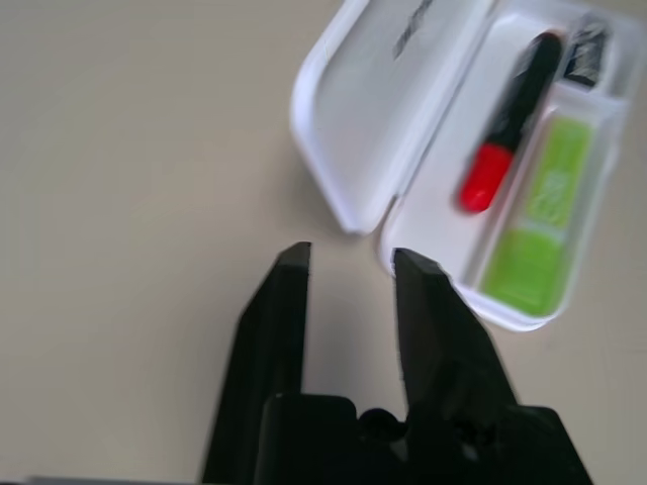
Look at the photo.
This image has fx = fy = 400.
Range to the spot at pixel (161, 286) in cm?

Roughly 19.8 centimeters

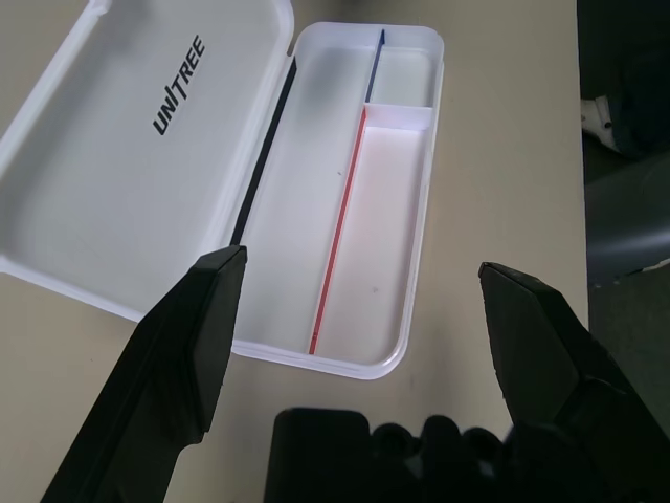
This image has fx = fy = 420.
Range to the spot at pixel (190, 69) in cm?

Roughly 18.5 centimeters

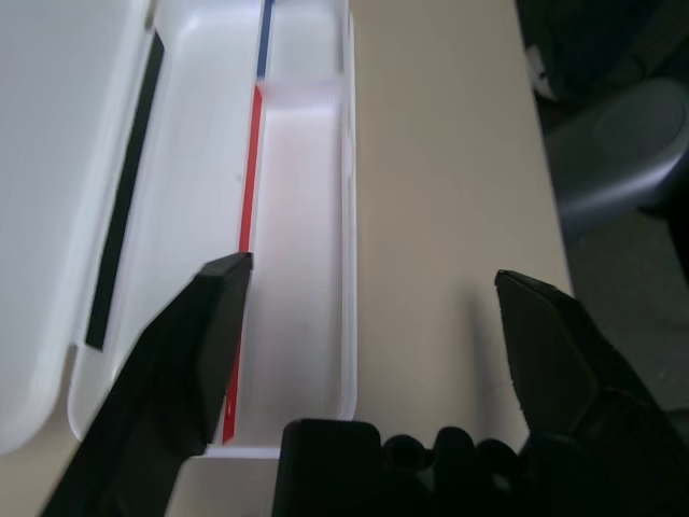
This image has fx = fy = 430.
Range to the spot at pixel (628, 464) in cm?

Roughly 7.0 centimeters

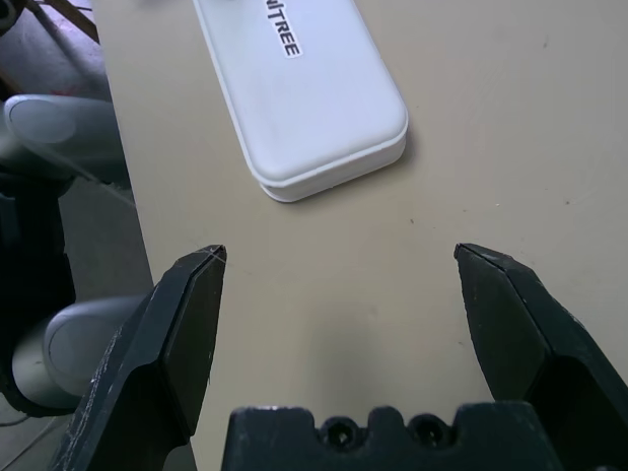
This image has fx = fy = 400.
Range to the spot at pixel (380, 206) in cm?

Roughly 21.8 centimeters

